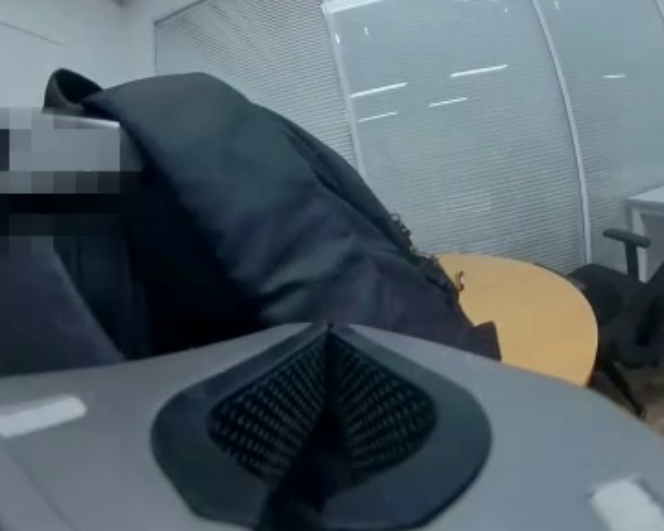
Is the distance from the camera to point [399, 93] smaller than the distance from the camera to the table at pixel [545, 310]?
no
